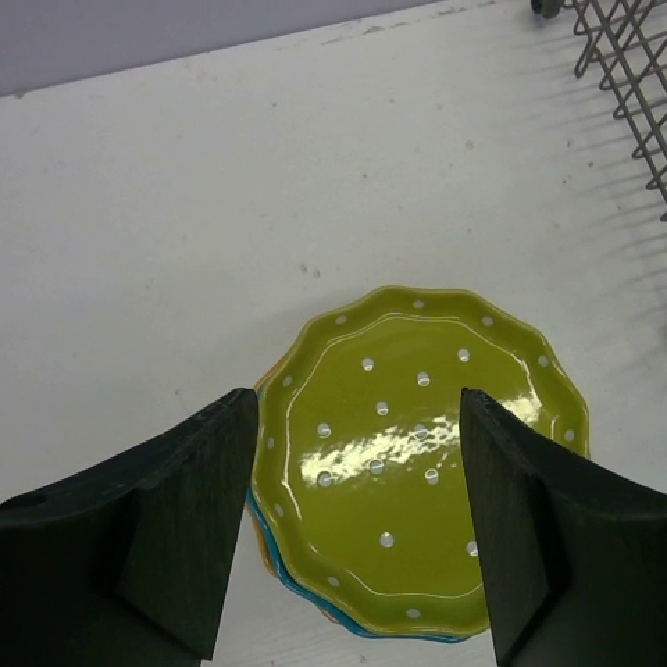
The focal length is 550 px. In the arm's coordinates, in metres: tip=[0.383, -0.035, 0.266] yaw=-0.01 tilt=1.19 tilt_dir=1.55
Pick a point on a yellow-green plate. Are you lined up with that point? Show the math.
Yellow-green plate: pixel (409, 460)
Spot straight below the gripper: (363, 458)
Gap right in the image ≈ 0.026 m
Gap up in the image ≈ -0.001 m
Image right, in the arm's axes = (cos(yaw), sin(yaw)) = (cos(-0.01), sin(-0.01)) = (1.000, -0.010)
Image up, in the arm's axes = (-sin(yaw), cos(yaw)) = (0.010, 1.000)
Move = gap right * image right + gap up * image up = 0.026 * (1.000, -0.010) + (-0.001) * (0.010, 1.000) = (0.026, -0.001) m
Goal = tip + move = (0.383, -0.035) + (0.026, -0.001) = (0.409, -0.036) m
Distance to move = sqrt(0.026^2 + (-0.001)^2) = 0.026 m
Lined up (within 0.02 m)? 0.026 >= 0.02, so no
